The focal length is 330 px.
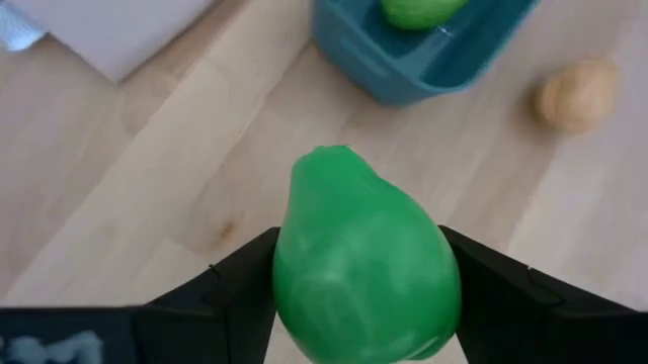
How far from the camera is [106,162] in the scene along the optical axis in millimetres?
179

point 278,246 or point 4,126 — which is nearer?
point 278,246

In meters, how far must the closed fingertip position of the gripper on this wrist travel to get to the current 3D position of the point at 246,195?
0.10

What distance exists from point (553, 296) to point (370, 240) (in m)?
0.04

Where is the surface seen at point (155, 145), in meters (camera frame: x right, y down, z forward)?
(-0.096, -0.022, 0.185)

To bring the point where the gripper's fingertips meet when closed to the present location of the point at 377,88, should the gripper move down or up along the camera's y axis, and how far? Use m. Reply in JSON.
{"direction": "up", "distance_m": 0.073}

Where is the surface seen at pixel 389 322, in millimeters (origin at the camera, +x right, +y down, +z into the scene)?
(13, 28, 66)

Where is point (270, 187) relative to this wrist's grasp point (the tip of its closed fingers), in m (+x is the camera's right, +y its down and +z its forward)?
(-0.043, -0.016, 0.087)

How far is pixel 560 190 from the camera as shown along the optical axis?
0.788 ft

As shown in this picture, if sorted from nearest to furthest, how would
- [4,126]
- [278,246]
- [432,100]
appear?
[278,246], [4,126], [432,100]

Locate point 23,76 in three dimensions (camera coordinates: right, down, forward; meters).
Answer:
(-0.161, -0.057, 0.174)

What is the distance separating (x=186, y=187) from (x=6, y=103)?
3.94 inches

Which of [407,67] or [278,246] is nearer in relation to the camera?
[278,246]

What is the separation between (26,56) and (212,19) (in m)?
0.10

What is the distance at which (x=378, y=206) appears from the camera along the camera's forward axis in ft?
0.25

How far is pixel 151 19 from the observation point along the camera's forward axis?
0.18 metres

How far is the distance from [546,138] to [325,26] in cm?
18.4

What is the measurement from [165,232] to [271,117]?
8.9cm

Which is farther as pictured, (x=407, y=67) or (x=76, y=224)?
(x=407, y=67)

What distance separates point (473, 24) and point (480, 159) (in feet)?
0.31

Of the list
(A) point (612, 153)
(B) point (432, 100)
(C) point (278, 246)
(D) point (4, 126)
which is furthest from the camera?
(A) point (612, 153)

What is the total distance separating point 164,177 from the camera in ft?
0.60

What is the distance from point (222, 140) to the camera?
0.19 metres

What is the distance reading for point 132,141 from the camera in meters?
0.18

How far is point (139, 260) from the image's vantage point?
0.18m

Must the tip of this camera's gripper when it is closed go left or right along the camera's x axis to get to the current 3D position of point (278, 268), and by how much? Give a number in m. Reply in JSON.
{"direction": "left", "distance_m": 0.021}

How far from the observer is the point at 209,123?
0.19m
